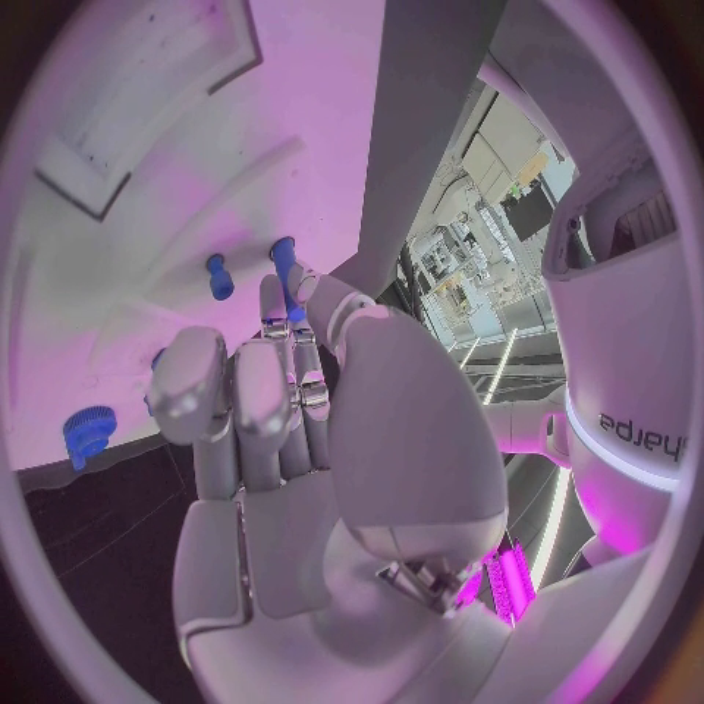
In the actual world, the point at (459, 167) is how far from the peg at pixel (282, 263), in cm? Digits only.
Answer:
248.0
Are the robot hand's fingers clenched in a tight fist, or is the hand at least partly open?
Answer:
The robot hand is at least partly open, with its fingers extended rather than clenched in a fist.
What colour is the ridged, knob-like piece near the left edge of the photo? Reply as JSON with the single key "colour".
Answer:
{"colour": "blue"}
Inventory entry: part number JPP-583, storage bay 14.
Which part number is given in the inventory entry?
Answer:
The part number given is JPP-583.
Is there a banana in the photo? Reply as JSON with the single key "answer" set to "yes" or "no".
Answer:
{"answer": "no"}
